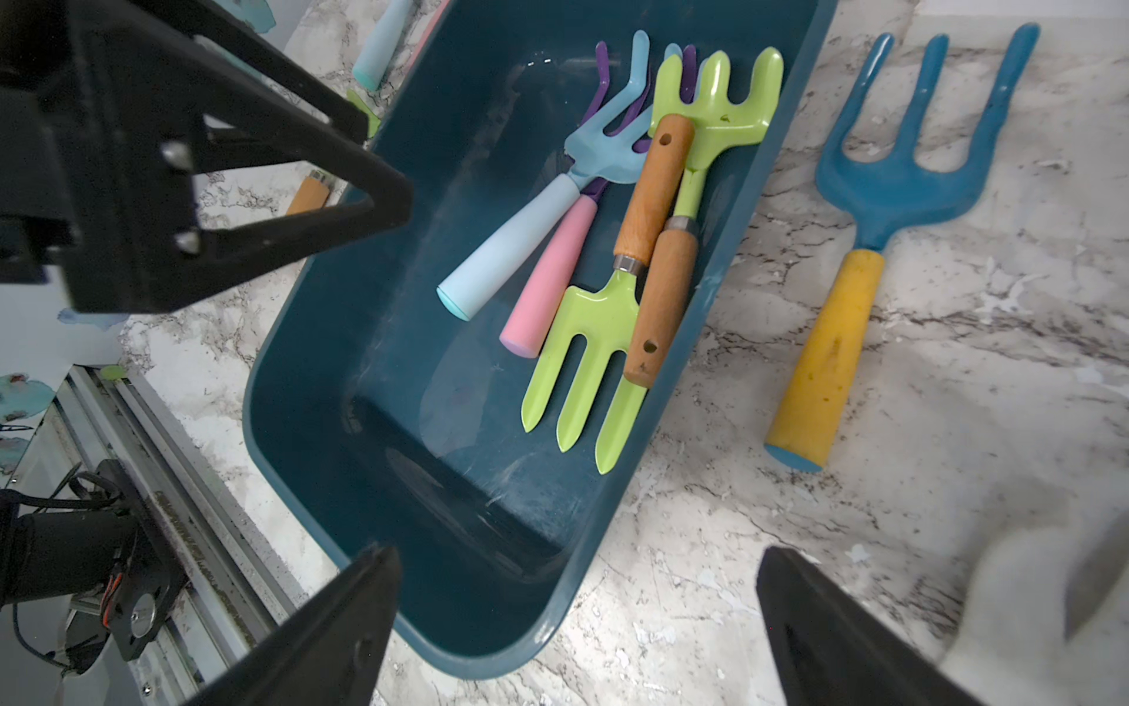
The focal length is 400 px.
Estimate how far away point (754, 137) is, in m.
0.221
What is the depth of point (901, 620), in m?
0.163
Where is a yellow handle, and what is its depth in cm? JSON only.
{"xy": [855, 275], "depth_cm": 18.6}
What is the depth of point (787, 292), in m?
0.212
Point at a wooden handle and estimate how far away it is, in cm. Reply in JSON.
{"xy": [668, 151], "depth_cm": 21.3}
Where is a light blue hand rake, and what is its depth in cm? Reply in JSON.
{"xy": [524, 238], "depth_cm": 22.3}
